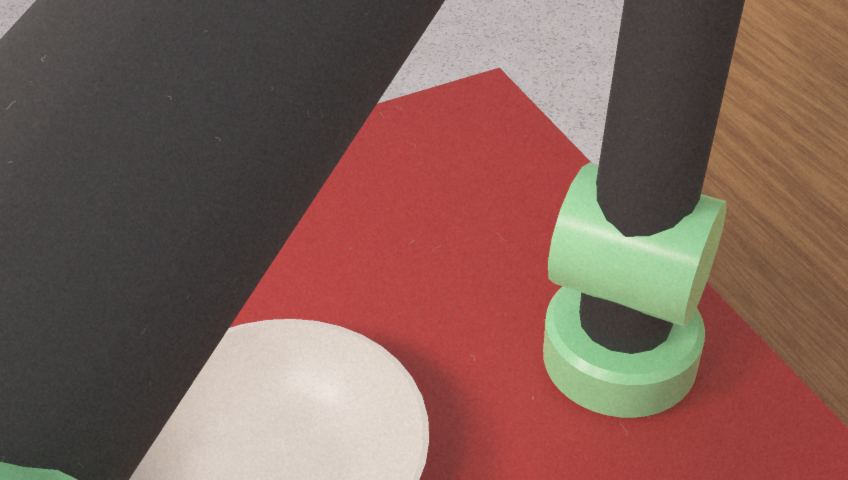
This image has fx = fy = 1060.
Prompt: i need the depth for the spot at pixel (579, 203)
Give it in mm.
Response: 516 millimetres.

Prompt: Tell me which of the spot at pixel (311, 264) and the spot at pixel (315, 384) sits nearer to the lens.
Response: The spot at pixel (315, 384).

Prompt: Could you check which is nearer to the camera, the spot at pixel (192, 95) or the spot at pixel (242, 384)?
Response: The spot at pixel (192, 95).

Prompt: Find the distance between the spot at pixel (4, 30) and the camera. Give it in mm.
Response: 2281 millimetres.

Prompt: Depth to the spot at pixel (387, 21), please. Give it in mm.
Response: 163 millimetres.

